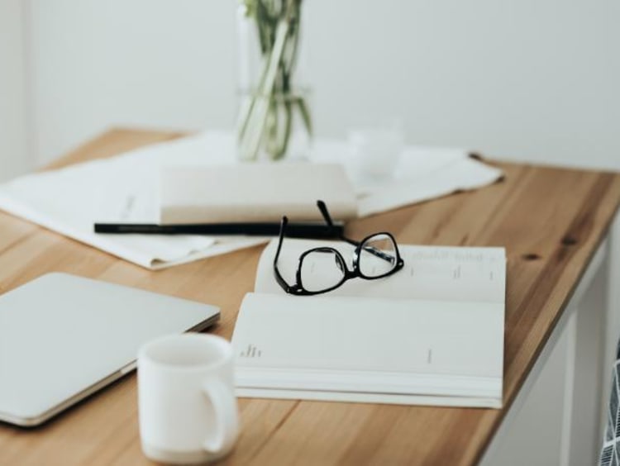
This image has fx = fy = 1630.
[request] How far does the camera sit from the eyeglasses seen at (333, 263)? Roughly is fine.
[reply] The eyeglasses seen at (333, 263) lies at roughly 173 cm from the camera.
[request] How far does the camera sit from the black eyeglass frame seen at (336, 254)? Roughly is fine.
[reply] The black eyeglass frame seen at (336, 254) lies at roughly 170 cm from the camera.
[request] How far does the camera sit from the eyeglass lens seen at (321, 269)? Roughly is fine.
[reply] The eyeglass lens seen at (321, 269) lies at roughly 172 cm from the camera.
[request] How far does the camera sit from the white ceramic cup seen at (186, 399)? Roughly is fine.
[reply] The white ceramic cup seen at (186, 399) lies at roughly 137 cm from the camera.
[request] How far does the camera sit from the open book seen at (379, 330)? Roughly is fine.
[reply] The open book seen at (379, 330) lies at roughly 156 cm from the camera.
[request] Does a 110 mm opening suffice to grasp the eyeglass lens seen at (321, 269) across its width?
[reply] yes
